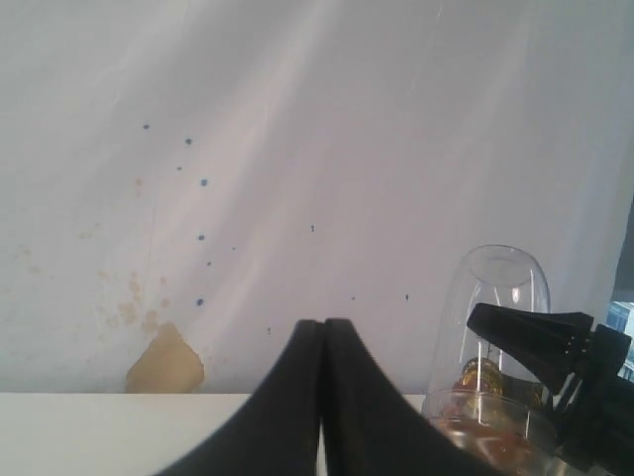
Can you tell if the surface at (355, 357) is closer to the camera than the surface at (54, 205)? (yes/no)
Yes.

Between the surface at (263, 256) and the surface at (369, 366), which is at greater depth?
The surface at (263, 256).

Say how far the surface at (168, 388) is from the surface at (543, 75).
79.0 cm.

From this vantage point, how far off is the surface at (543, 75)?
80.9 cm.

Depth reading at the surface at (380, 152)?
77.7 cm.

